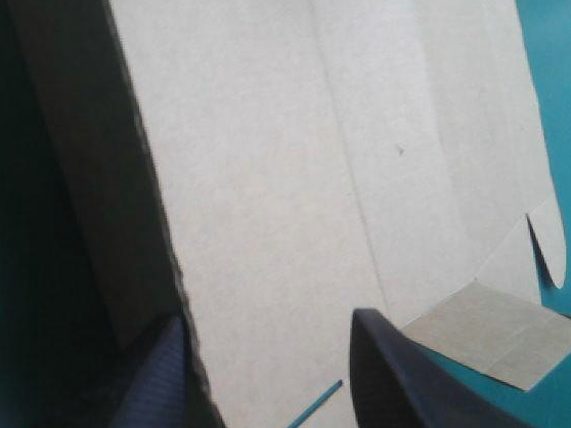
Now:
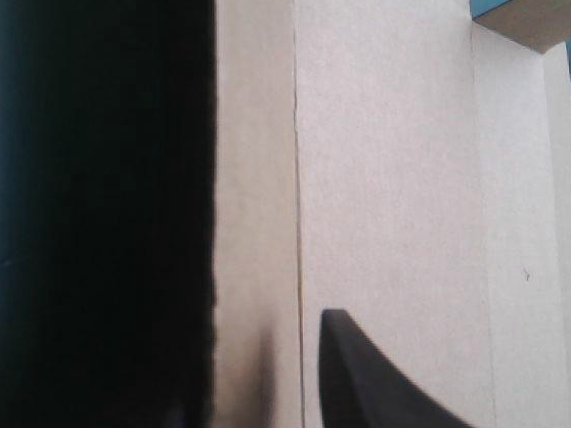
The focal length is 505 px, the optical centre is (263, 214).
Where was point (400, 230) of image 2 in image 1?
[226, 168]
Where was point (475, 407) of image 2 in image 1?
[353, 288]
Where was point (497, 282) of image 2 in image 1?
[363, 171]
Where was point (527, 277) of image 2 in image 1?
[402, 153]
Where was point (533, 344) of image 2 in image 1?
[419, 211]
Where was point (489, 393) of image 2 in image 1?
[369, 271]
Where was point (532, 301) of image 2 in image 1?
[411, 173]
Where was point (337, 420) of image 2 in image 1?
on the gripper
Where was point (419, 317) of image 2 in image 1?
[267, 237]
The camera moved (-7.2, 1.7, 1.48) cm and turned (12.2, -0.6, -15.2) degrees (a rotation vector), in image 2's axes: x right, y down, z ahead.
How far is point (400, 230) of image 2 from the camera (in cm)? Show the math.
Match in image 1: (226, 168)
Lens distortion: small
Corrected for the turn = (226, 168) rotated by (-12.2, 0.6, 15.2) degrees = (230, 267)
Disparity in x = 230 − 400 = -170 px
Pixels from centre = 230 − 263 = -33 px
Depth = (focal length × move right − pixels from centre × move ahead) ÷ disparity = (505 × (-7.2) − (-33) × 1.48) ÷ (-170) = (-3636 − (-48.84)) ÷ (-170) = -3587.16 ÷ (-170) = 21.1 cm
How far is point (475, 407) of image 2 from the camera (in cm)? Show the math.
Match in image 1: (353, 288)
Lens distortion: small
Corrected for the turn = (353, 288) rotated by (-12.2, 0.6, 15.2) degrees = (325, 426)
Disparity in x = 325 − 475 = -150 px
Pixels from centre = 325 − 263 = 62 px
Depth = (focal length × move right − pixels from centre × move ahead) ÷ disparity = (505 × (-7.2) − 62 × 1.48) ÷ (-150) = (-3636 − 91.76) ÷ (-150) = -3727.76 ÷ (-150) = 24.9 cm
